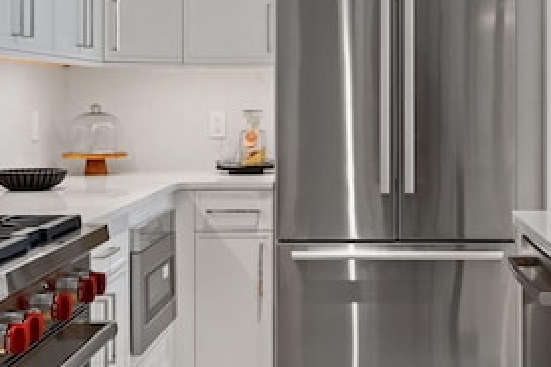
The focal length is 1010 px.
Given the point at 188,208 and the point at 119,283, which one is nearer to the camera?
the point at 119,283

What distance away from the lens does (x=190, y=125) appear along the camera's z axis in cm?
451

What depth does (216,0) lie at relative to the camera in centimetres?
412

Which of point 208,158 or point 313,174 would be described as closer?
point 313,174

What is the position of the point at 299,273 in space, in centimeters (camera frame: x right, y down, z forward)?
(9, 34, 385)

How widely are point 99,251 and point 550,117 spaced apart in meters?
1.78

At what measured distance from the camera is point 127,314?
3241mm

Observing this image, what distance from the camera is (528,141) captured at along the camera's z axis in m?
3.86

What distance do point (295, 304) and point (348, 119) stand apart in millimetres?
732

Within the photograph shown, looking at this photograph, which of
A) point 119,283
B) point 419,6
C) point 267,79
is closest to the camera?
point 119,283

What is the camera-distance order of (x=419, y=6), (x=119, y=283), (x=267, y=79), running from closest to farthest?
(x=119, y=283) < (x=419, y=6) < (x=267, y=79)

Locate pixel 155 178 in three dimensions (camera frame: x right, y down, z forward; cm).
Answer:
(-47, -2, 409)

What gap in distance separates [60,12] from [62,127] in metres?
1.01

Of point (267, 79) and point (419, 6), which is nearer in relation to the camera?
point (419, 6)

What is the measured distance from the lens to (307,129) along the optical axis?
3779 mm

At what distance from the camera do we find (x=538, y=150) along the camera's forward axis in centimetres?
387

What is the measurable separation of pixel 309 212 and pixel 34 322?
1.77 metres

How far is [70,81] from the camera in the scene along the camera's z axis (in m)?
4.52

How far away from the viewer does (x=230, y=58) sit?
13.5 ft

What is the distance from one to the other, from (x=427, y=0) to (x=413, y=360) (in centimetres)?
135

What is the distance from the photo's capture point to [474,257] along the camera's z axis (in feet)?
12.3

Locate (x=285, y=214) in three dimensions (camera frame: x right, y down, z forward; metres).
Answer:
(0.04, 0.11, 3.83)

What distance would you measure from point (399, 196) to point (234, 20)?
1.01m
